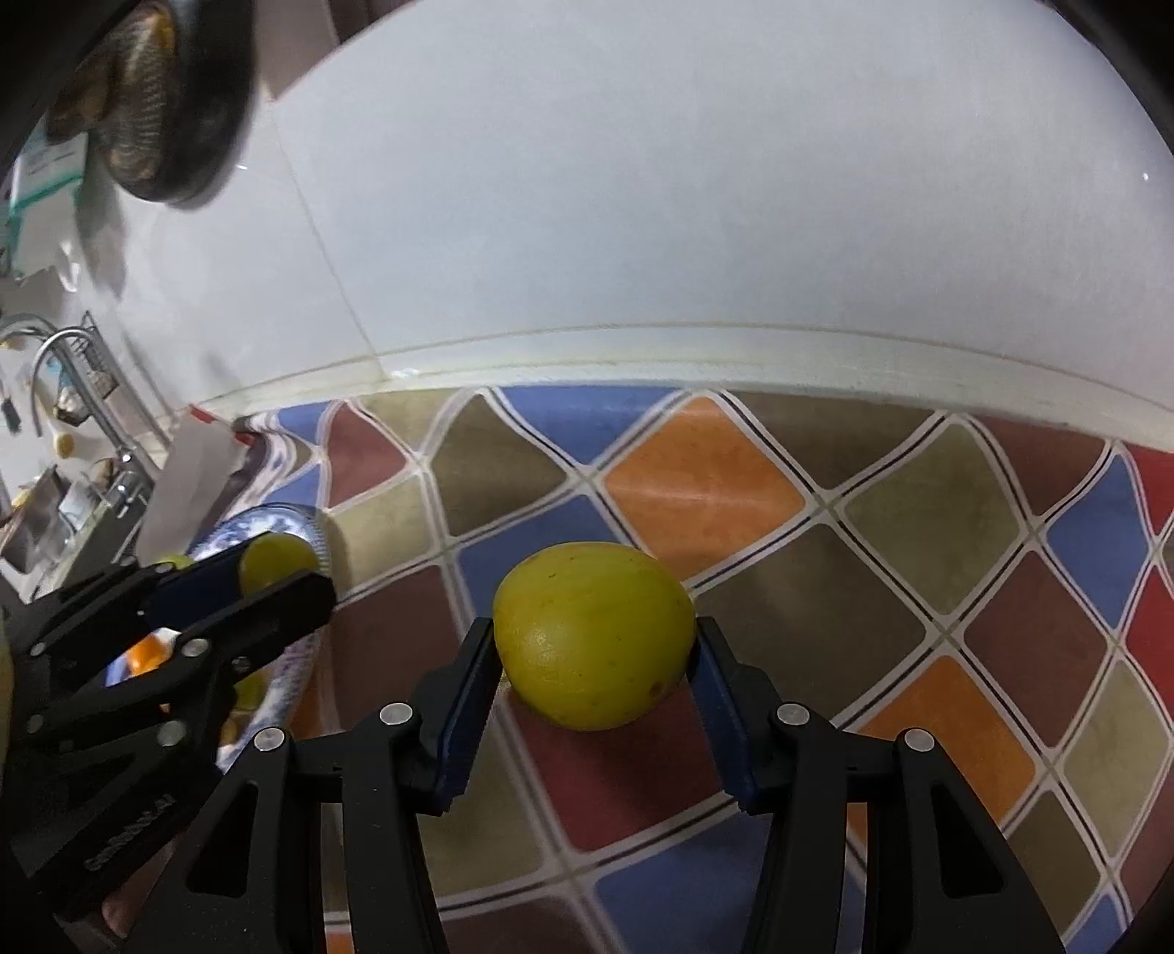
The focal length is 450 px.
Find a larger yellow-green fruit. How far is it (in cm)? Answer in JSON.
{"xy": [593, 624], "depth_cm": 9.1}
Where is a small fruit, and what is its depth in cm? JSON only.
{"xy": [271, 558], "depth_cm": 11.3}
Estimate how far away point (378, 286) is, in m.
0.212
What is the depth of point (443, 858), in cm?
11.2
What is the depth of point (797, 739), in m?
0.066
